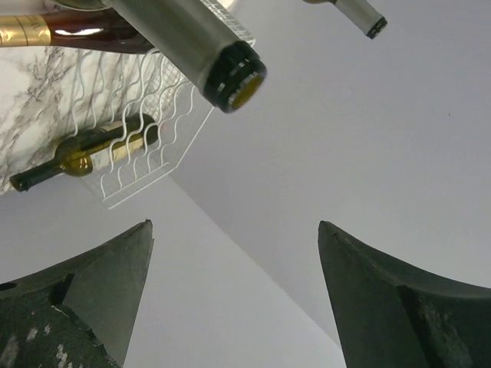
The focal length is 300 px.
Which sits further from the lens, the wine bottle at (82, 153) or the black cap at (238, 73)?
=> The wine bottle
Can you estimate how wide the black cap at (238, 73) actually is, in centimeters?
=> 2.0 centimeters
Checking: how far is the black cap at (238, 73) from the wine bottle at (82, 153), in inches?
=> 20.5 inches
